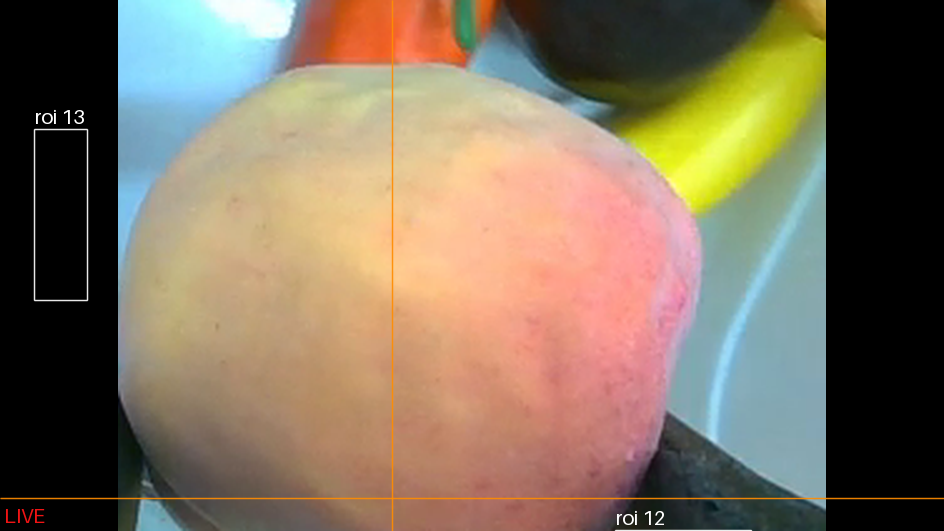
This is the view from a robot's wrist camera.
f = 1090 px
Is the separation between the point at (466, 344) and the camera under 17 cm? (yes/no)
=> Yes.
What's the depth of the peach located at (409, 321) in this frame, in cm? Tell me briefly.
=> 10 cm, roughly.
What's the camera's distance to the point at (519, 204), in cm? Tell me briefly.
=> Looks like 11 cm.
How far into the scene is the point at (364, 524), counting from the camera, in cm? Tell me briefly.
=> I'd say 11 cm.
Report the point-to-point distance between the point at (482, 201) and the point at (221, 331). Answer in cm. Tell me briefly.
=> The distance is about 3 cm.
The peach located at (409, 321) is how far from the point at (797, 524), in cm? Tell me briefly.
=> Around 4 cm.
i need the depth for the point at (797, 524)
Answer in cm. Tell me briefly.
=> Roughly 10 cm from the viewpoint.
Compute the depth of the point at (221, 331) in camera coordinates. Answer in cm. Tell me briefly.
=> It's about 11 cm away.
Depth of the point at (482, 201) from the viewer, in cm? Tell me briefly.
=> It's 11 cm away.
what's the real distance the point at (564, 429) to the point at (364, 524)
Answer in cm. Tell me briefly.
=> That's roughly 2 cm.
